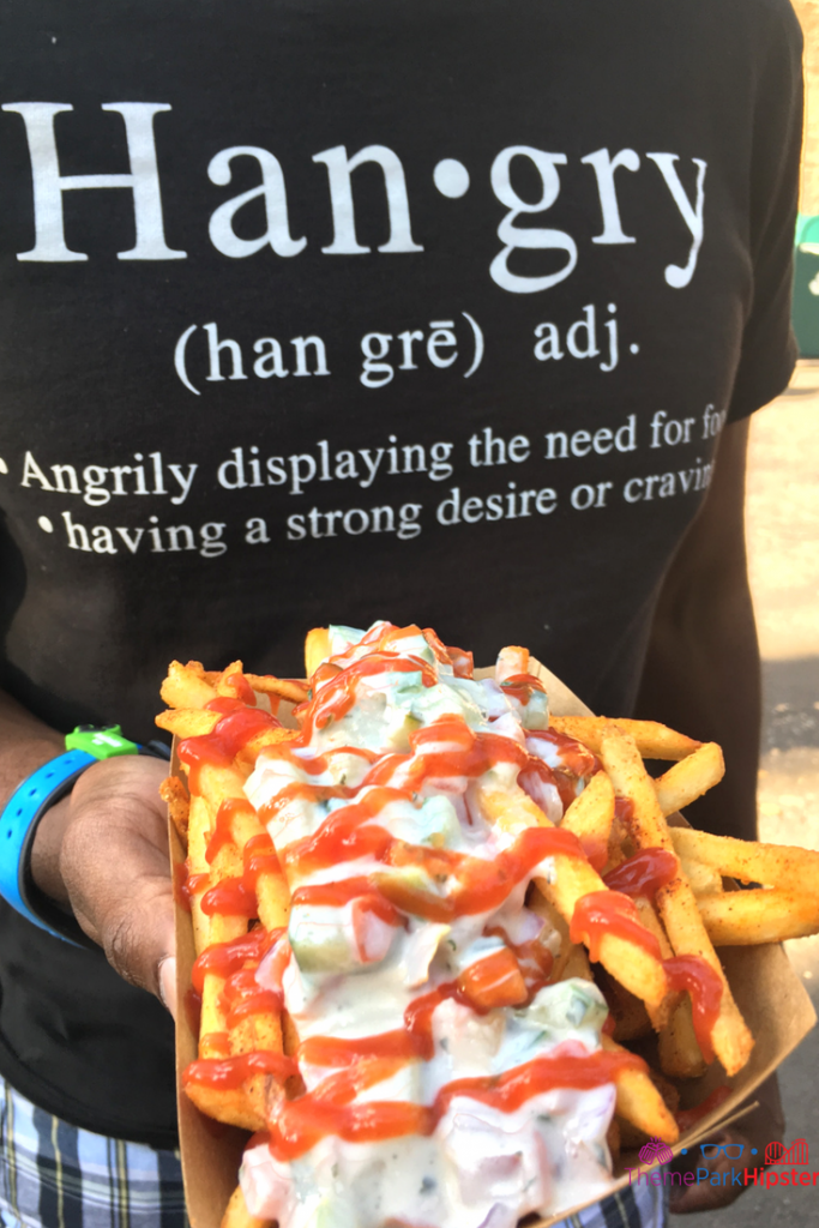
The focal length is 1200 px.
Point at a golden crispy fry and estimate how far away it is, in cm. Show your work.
Location: (674, 890)
Opposite edges: (610, 723), (744, 1065)
Size in the image = √((744 - 610)² + (1065 - 723)²) = 367 px
True size ≈ 7.5 cm
Depth = focal length · true size / size in the image = 1200 · 7.5 / 367 = 24.5 cm
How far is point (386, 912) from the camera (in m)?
0.232
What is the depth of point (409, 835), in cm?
24.2
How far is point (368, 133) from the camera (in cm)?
33.2
